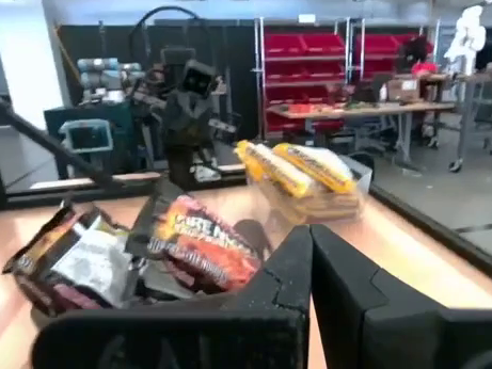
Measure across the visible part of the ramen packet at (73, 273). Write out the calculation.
Real size ~ 8.8 cm
Opposite edges: (38, 309), (114, 233)
Size in pixels = sqrt((114 - 38)**2 + (309 - 233)**2) = 107 px
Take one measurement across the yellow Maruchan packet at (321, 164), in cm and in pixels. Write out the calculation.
Real size ~ 12.6 cm
Opposite edges: (289, 144), (355, 186)
Size in pixels = sqrt((355 - 289)**2 + (186 - 144)**2) = 78 px
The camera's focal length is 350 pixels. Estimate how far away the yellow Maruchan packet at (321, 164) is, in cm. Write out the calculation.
Distance = focal length * real size / size in pixels = 350 * 12.6 / 78 = 56.5 cm
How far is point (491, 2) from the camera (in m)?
4.597
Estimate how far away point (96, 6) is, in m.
4.606
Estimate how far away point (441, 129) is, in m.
4.341
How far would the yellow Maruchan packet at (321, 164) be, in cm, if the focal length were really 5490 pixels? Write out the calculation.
Distance = focal length * real size / size in pixels = 5490 * 12.6 / 78 = 886.8 cm
